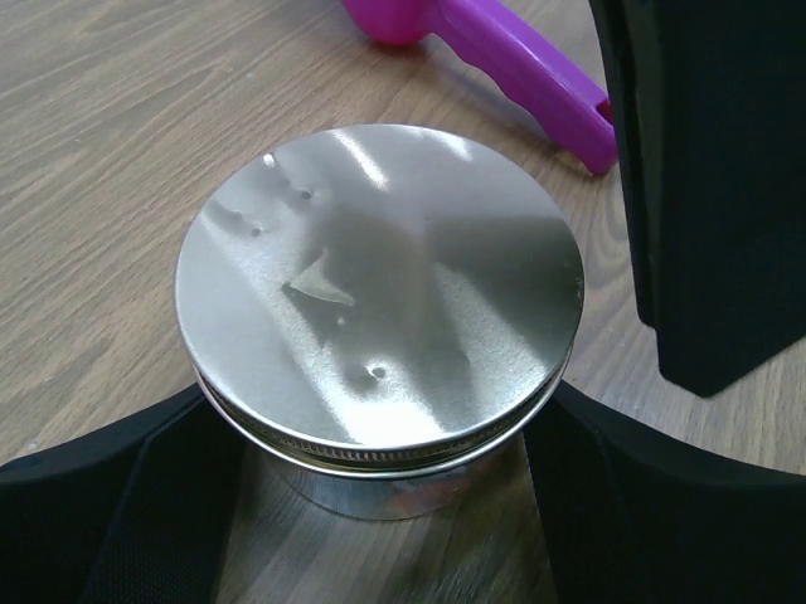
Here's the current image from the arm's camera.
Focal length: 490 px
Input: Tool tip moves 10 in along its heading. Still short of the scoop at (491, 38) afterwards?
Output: No
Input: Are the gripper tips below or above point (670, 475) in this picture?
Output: Above
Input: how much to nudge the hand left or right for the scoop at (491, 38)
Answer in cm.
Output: Right: 4.4 cm
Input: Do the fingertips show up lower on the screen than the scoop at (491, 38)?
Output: Yes
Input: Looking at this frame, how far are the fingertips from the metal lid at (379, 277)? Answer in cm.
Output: 5.9 cm
